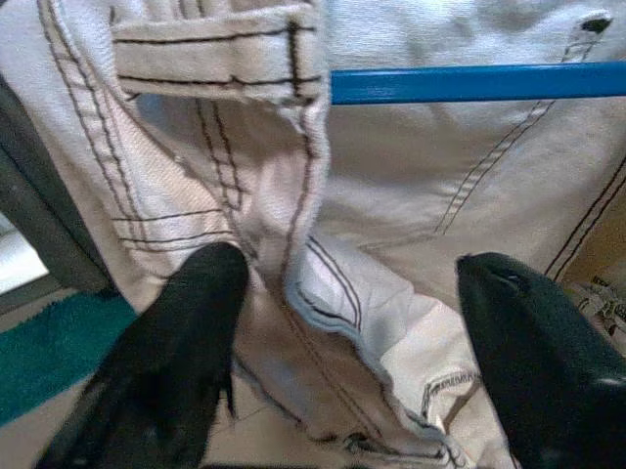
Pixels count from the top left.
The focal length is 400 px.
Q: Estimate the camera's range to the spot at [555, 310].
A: about 6.9 cm
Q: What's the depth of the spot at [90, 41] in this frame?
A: about 7.9 cm
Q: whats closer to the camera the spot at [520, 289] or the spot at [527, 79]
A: the spot at [520, 289]
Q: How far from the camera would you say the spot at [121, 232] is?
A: about 12.4 cm
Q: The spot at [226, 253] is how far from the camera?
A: about 8.6 cm
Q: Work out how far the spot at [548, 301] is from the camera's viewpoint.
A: about 7.1 cm
